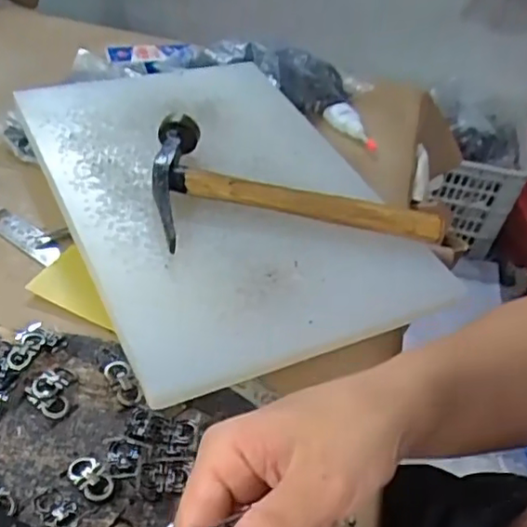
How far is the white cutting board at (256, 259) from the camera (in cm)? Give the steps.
Edges: (182, 69), (310, 359)
Physical size ≈ 26.8 cm
Size in pixels = √((310 − 182)² + (359 − 69)²) = 317 px
Focal length ≈ 610 px
Depth = focal length × physical size / size in pixels = 610 × 26.8 / 317 = 51.6 cm
